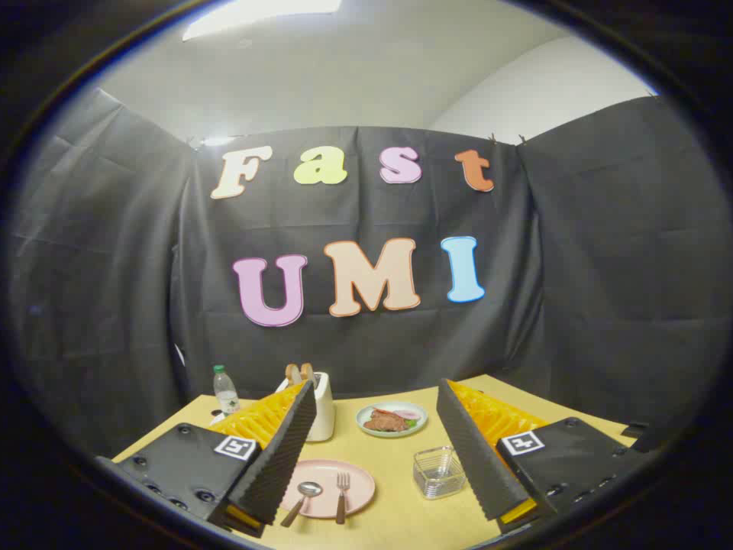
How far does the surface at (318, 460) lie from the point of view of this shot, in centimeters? 39.8 cm.
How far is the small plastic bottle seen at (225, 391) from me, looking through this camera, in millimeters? 521 mm.
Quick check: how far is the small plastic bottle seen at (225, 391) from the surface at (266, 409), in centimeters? 60.4 cm.
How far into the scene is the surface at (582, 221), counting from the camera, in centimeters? 77.1 cm.
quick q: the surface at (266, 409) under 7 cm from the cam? No.
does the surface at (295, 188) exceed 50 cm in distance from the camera Yes.
